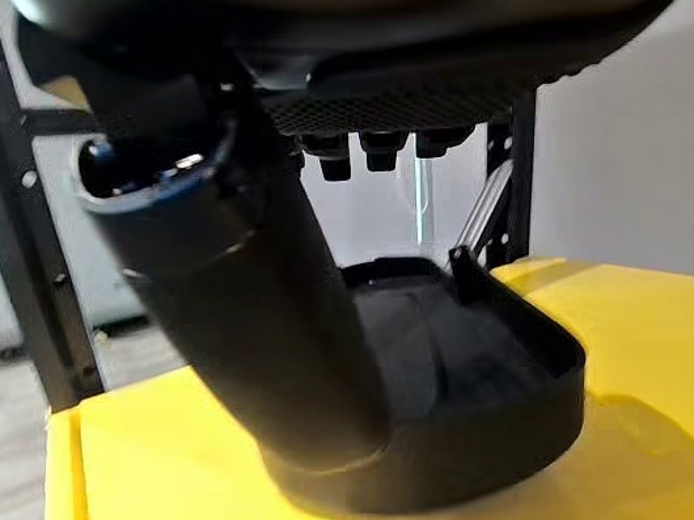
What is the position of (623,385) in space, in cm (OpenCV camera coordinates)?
(14.4, 6.5, 20.3)

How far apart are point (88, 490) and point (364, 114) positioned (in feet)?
0.671

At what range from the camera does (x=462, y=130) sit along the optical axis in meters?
0.095

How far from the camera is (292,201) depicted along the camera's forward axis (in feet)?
0.207

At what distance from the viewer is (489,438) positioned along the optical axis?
124mm

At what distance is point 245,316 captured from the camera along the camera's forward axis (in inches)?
2.40

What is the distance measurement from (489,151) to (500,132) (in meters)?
0.024

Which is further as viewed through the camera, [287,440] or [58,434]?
[58,434]

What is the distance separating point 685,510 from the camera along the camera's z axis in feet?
0.422

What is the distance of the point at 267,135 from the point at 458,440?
0.359ft

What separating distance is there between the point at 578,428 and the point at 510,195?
1.346ft

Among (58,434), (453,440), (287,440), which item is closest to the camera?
(287,440)

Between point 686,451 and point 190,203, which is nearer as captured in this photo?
point 190,203

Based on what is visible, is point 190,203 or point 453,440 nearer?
point 190,203

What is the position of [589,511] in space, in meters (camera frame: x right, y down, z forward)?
(0.084, 0.087, 0.134)

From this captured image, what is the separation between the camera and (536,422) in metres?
0.127

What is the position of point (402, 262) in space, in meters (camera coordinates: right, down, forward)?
(0.055, 0.003, 0.395)

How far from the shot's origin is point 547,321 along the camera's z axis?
0.167 meters

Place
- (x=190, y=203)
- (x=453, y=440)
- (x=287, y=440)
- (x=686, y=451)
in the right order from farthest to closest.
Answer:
1. (x=686, y=451)
2. (x=453, y=440)
3. (x=287, y=440)
4. (x=190, y=203)

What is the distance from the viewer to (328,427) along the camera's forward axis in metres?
0.076

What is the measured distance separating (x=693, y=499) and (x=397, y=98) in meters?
0.169

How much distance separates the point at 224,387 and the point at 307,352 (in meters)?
0.016

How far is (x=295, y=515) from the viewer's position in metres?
0.148
